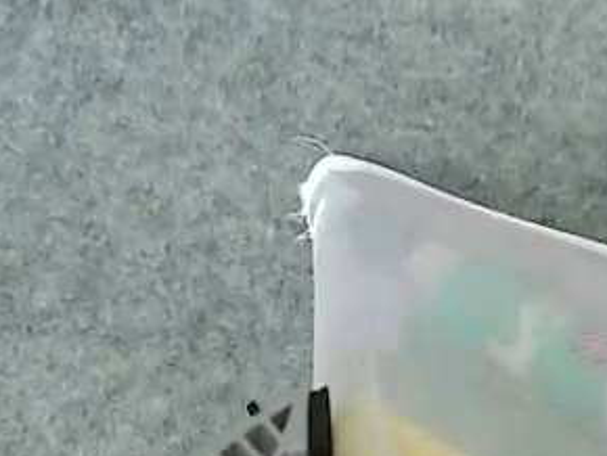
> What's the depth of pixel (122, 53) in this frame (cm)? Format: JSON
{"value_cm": 27.3}
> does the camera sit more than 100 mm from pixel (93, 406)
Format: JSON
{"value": true}
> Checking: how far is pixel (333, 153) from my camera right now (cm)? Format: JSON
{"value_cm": 27.6}
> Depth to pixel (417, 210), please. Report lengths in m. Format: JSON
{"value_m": 0.273}
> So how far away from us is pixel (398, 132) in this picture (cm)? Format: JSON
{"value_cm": 27.9}
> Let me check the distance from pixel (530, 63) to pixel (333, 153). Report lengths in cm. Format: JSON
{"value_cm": 6.6}
